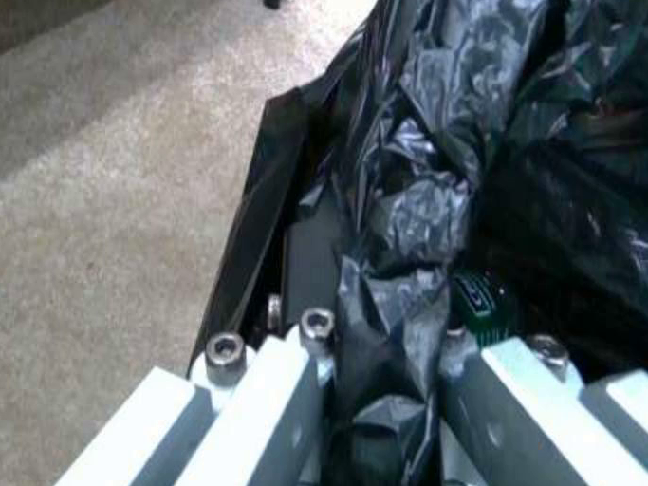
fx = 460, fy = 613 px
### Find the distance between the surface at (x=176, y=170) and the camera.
20.1 inches

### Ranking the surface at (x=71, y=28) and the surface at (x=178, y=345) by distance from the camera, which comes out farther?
The surface at (x=71, y=28)

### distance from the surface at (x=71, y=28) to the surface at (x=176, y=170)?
8.3 inches

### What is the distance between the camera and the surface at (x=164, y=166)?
20.0 inches

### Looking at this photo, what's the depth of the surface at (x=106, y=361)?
15.9 inches

